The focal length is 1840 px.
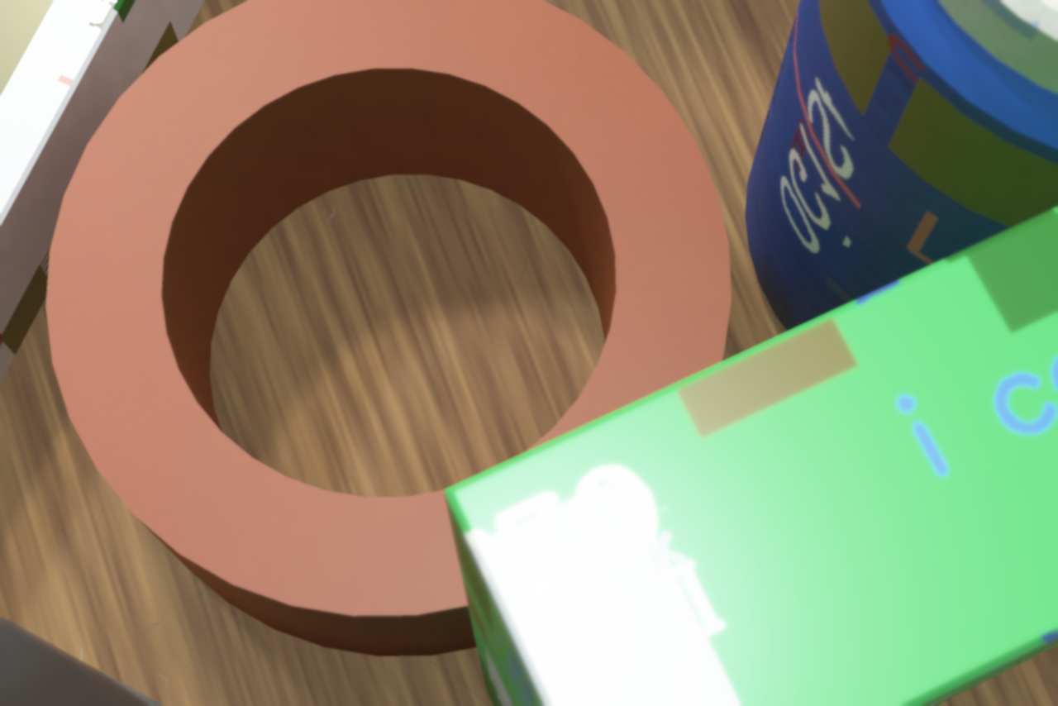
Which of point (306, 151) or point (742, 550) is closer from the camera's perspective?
point (742, 550)

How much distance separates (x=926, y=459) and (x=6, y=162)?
0.204 m

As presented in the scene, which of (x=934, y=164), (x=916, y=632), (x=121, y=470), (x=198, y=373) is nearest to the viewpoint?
(x=916, y=632)

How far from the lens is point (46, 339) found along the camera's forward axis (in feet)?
1.164

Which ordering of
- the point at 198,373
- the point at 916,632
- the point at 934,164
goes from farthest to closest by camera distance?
the point at 198,373 > the point at 934,164 > the point at 916,632

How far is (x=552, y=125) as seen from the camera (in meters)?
0.315

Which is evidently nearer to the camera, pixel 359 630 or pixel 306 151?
pixel 359 630

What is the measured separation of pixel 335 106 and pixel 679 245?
0.069 metres

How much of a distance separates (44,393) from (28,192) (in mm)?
43

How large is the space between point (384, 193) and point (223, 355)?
4.5 cm

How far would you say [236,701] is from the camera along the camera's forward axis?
335mm

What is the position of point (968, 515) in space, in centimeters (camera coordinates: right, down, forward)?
(4.2, 1.5, 17.5)

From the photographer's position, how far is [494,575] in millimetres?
173

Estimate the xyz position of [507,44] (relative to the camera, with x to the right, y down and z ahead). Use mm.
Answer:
(-4, -54, 320)

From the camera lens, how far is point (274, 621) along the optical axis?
32.4cm

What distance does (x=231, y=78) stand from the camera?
0.318 metres

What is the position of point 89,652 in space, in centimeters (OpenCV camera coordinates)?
(-8.0, 5.5, 33.7)

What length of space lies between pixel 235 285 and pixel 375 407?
3.7 centimetres

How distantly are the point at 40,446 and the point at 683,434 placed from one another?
203mm

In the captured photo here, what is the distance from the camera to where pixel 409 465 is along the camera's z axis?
347mm

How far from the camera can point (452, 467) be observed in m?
0.347

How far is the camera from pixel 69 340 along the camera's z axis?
30.4 centimetres

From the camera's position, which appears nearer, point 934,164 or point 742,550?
point 742,550
